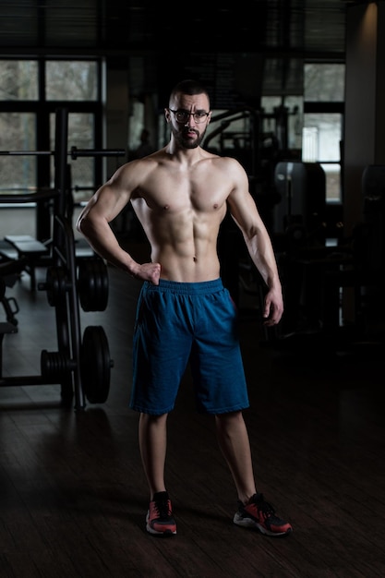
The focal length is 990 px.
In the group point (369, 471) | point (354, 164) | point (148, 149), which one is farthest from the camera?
point (148, 149)

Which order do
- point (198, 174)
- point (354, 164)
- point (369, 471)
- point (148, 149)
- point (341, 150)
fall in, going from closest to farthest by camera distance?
point (198, 174) < point (369, 471) < point (354, 164) < point (341, 150) < point (148, 149)

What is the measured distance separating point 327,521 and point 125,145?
916cm

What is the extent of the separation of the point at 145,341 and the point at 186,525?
2.00ft

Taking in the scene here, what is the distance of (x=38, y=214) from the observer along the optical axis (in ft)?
36.9

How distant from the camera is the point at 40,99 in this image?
40.0ft

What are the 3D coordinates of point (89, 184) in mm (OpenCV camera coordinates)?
(-1287, -1304, 12281)

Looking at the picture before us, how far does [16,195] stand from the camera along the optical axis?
4.57 m

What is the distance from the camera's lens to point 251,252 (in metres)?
3.00

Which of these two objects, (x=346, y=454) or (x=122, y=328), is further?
(x=122, y=328)

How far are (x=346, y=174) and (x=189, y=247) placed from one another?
4170 millimetres

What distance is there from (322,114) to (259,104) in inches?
86.0

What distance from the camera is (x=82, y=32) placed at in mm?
10359

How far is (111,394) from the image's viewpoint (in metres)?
4.88

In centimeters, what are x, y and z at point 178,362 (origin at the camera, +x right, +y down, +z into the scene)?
(-4, 22, 294)

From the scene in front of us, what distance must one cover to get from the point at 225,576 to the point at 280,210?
20.6ft

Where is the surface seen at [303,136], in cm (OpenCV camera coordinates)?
(144, -199, 1286)

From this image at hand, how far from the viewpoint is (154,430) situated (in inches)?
117

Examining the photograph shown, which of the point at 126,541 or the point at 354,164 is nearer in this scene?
the point at 126,541

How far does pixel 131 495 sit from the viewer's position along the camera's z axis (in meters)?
3.36

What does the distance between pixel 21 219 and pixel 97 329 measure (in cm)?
829

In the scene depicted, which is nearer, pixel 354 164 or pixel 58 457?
pixel 58 457

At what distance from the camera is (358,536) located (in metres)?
2.97
